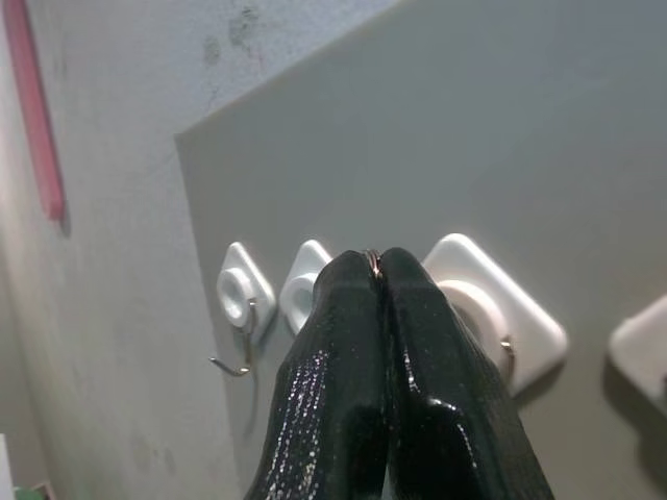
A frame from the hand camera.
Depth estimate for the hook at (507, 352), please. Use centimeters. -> ~10.3 cm.
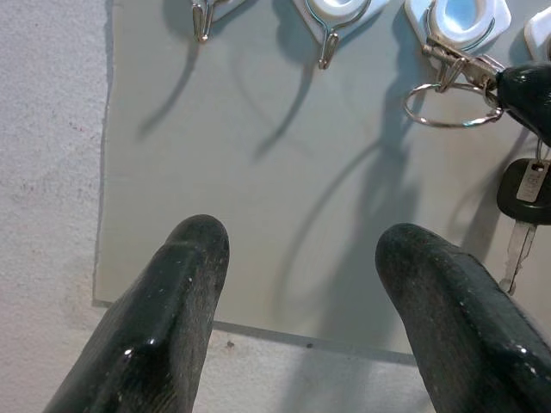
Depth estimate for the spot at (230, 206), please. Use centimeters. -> ~20.8 cm.
